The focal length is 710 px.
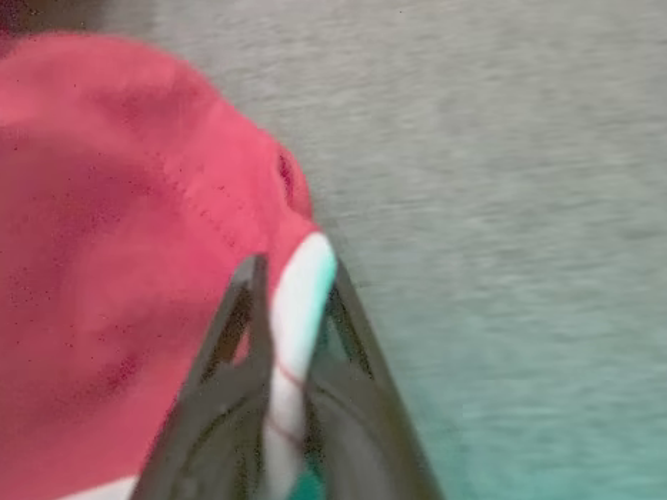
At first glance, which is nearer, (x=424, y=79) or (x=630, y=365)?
(x=630, y=365)

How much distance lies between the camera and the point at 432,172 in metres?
0.12

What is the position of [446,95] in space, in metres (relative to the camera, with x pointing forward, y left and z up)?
(0.134, -0.021, 0.029)

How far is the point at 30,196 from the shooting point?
110 millimetres

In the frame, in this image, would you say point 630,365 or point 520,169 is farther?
point 520,169

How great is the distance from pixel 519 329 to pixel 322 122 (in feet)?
0.17

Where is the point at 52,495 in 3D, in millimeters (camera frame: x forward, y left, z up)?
(95, 38, -33)

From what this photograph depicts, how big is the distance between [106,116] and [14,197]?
2.5 centimetres

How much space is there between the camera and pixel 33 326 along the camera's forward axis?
0.338 ft

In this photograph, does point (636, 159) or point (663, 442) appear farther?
point (636, 159)

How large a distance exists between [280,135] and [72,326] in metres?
0.05

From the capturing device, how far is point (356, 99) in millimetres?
135

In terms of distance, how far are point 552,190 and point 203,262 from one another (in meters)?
0.06

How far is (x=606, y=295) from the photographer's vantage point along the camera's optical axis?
0.350 ft

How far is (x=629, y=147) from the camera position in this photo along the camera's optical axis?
12.3 centimetres

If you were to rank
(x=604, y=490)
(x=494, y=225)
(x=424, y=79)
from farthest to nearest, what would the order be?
(x=424, y=79)
(x=494, y=225)
(x=604, y=490)

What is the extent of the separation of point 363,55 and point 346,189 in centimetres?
3.7

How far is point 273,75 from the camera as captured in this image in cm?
14.1

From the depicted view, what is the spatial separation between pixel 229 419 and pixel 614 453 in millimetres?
51

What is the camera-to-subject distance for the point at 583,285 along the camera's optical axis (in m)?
0.11

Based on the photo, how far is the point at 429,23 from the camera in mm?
147

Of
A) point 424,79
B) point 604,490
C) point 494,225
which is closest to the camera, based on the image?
point 604,490

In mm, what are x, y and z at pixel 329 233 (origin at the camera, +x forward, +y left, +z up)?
(116, 1, 3)
